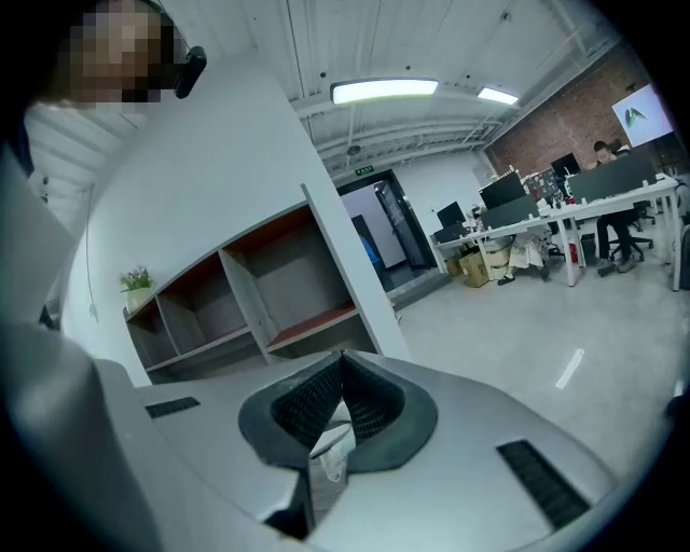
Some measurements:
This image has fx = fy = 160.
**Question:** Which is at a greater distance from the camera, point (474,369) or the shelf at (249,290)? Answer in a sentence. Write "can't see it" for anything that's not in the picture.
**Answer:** As for point (474,369) and the shelf at (249,290), the farther away is point (474,369).

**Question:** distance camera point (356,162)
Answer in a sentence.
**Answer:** From the viewpoint of this photo, point (356,162) is 283.5 cm away.

